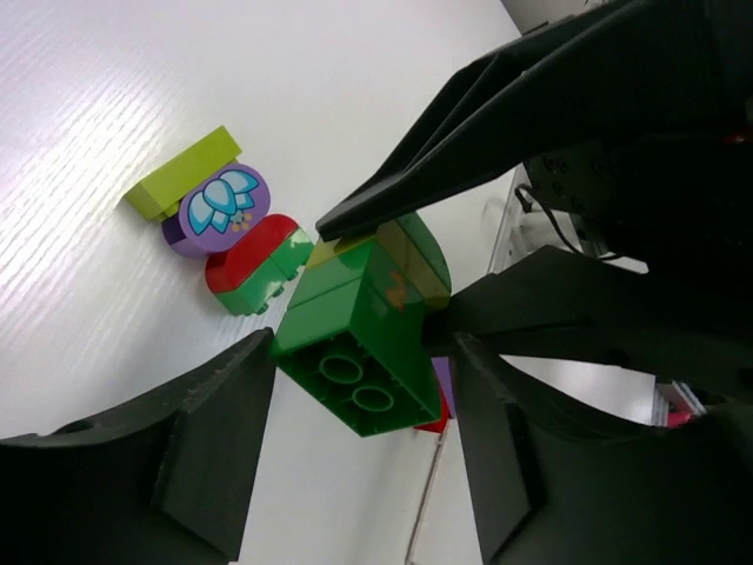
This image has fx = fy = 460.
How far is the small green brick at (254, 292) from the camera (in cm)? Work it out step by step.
Real size ~ 4.2 cm
Edges: (228, 310), (283, 273)
Size in pixels = sqrt((283 - 228)**2 + (310 - 273)**2) = 66 px
Distance from the camera = focal length * real size / size in pixels = 460 * 4.2 / 66 = 29.3 cm
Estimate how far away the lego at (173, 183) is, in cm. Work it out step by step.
Real size ~ 6.8 cm
Edges: (140, 212), (230, 137)
Size in pixels = sqrt((230 - 140)**2 + (212 - 137)**2) = 117 px
Distance from the camera = focal length * real size / size in pixels = 460 * 6.8 / 117 = 26.7 cm
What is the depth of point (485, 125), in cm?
11.2
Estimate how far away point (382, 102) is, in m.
0.413
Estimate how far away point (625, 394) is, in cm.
71.9
